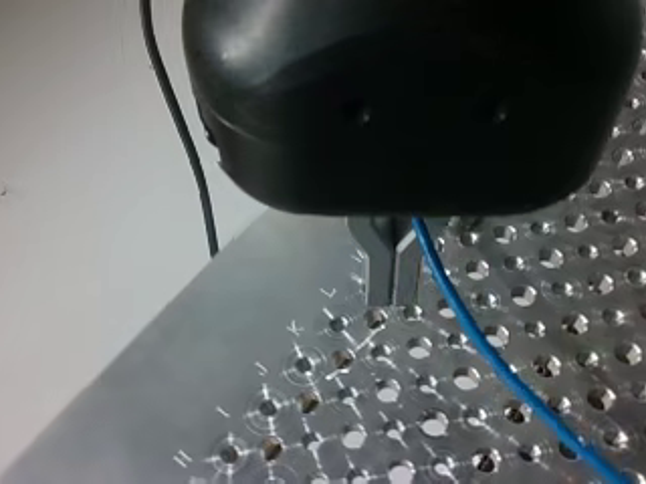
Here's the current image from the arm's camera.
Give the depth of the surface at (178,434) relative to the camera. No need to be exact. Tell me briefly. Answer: 0.22 m from the camera.
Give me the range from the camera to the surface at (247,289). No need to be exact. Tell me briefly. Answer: Close to 0.25 m.
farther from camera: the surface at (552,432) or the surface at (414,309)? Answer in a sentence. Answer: The surface at (414,309) sits farther back.
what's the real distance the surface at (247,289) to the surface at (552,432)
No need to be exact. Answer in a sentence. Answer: The distance is about 0.12 m.
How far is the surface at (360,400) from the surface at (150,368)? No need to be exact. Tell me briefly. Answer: Around 0.08 m.
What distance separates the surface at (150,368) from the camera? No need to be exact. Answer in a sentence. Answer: It's 0.23 m away.
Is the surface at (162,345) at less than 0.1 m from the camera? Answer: no
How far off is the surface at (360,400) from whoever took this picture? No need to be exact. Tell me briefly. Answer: About 0.22 m.
